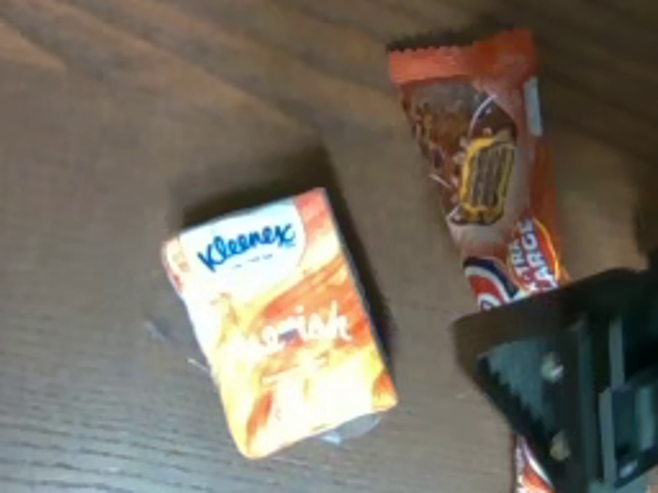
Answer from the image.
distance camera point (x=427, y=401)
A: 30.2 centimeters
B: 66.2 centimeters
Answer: A: 30.2 centimeters
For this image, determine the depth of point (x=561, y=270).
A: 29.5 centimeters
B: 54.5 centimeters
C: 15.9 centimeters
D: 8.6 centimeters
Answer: A: 29.5 centimeters
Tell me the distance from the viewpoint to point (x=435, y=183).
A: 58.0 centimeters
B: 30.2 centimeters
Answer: B: 30.2 centimeters
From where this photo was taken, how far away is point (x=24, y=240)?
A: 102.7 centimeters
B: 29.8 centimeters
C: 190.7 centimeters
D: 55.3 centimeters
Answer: B: 29.8 centimeters
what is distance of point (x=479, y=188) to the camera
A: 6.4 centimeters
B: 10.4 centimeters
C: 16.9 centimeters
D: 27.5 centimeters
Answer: D: 27.5 centimeters
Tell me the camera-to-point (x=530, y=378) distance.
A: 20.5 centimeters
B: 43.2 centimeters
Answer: A: 20.5 centimeters
